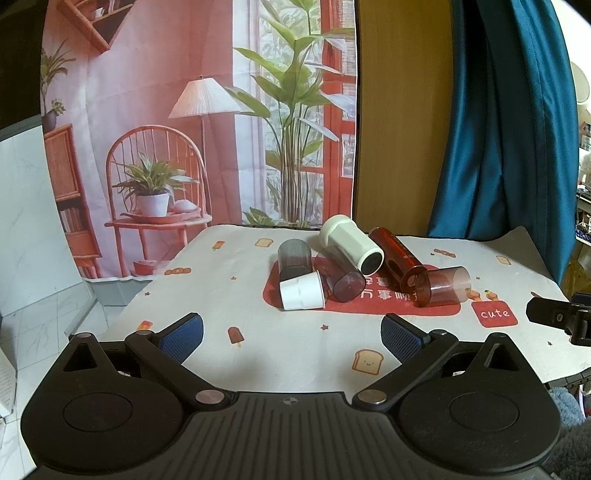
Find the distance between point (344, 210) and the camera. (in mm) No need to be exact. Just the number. 924
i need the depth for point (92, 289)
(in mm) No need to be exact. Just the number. 1072
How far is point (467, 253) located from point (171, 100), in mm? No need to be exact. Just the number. 963
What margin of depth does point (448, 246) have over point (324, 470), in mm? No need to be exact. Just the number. 605
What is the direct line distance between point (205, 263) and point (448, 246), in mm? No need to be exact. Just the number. 605
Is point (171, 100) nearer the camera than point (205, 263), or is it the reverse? point (205, 263)
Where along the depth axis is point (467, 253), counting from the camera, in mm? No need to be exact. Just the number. 608
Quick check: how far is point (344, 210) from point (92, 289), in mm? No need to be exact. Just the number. 1196
